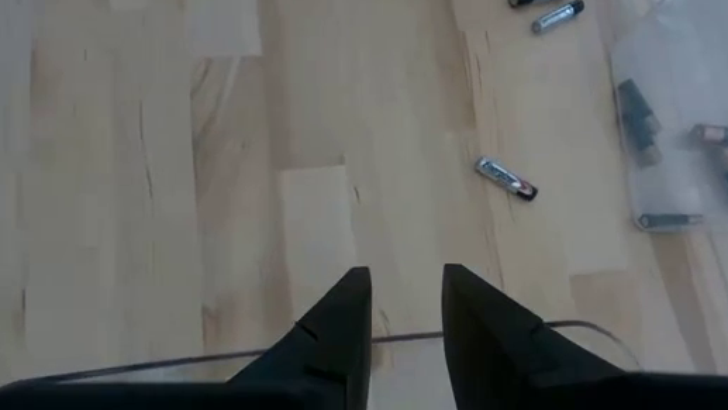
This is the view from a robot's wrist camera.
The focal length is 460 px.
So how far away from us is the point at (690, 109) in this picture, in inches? 13.6 inches
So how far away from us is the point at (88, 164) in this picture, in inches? 10.4 inches
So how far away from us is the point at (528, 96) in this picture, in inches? 12.7 inches
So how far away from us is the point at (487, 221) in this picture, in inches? 11.8 inches
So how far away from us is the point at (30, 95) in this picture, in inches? 10.5 inches
